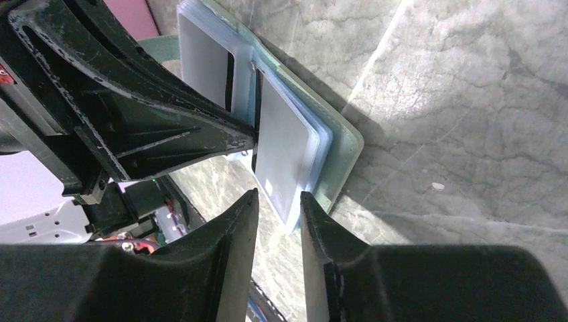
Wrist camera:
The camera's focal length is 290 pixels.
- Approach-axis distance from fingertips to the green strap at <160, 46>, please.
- 12.7 centimetres
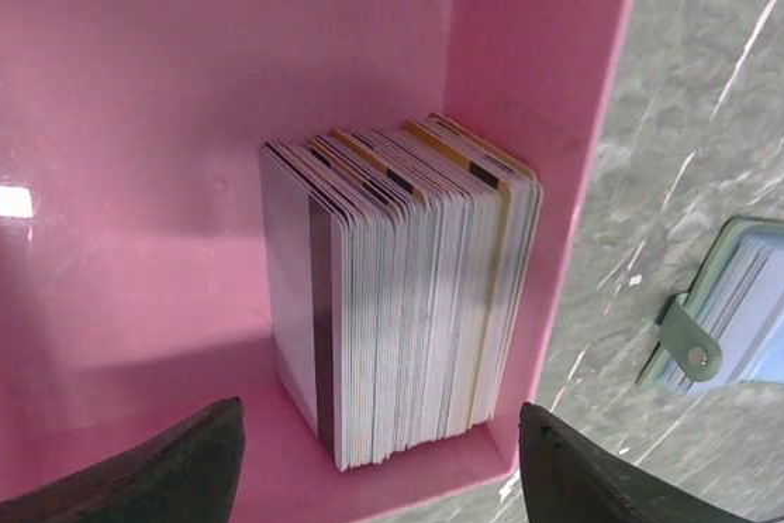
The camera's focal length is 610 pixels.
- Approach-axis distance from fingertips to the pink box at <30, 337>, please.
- 3.0 centimetres
